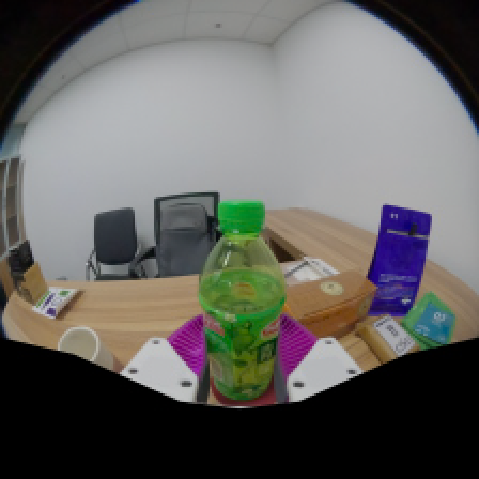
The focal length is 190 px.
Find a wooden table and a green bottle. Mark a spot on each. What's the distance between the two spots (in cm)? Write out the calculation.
Wooden table: at (343, 232), depth ~ 72.7 cm
Green bottle: at (242, 321), depth ~ 8.6 cm
Offset in the image plane ~ 45.1 cm
Depth offset = 72.7 - 8.6 = 64.1 cm
Distance = sqrt(offset in the image plane**2 + depth offset**2) = sqrt(45.1**2 + 64.1**2) = 78.4 cm
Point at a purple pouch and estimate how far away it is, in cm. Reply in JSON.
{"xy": [398, 246], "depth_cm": 22.0}
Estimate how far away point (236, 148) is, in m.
1.390
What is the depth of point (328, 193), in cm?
102.6
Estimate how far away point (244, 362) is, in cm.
9.6
